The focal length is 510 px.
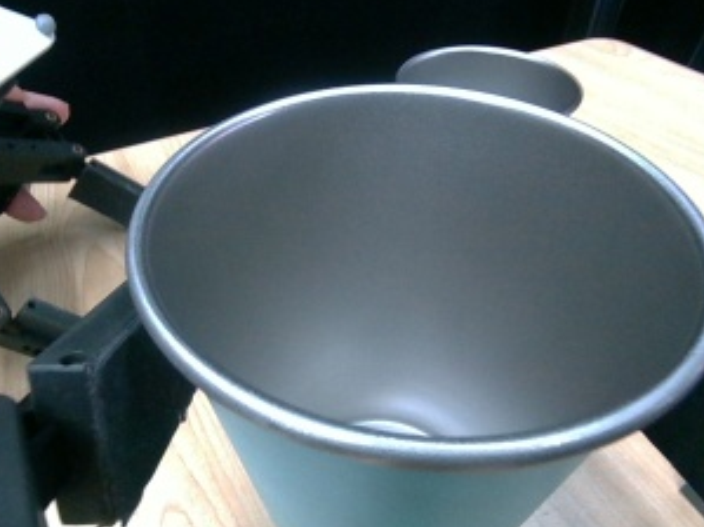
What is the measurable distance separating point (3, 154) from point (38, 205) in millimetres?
43

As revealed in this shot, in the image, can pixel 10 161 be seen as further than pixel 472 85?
No

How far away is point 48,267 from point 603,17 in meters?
1.377

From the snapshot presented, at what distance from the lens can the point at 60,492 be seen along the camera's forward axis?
63 mm

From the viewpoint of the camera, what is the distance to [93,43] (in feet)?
2.688

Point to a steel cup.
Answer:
(427, 292)

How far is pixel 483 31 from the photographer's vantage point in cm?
119.6

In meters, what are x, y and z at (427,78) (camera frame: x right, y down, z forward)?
(0.036, -0.087, 0.242)

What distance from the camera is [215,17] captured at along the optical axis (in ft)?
2.923

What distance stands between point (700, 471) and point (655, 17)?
1400 millimetres

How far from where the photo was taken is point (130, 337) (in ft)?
0.219

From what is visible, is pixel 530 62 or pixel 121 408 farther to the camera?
pixel 530 62

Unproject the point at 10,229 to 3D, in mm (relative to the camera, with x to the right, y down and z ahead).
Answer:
(-190, -19, 282)

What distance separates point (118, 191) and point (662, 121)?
1.193 feet

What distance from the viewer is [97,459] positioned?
6.3cm

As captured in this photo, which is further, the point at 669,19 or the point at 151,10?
the point at 669,19

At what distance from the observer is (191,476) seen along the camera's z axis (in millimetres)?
178

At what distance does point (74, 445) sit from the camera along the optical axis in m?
0.062
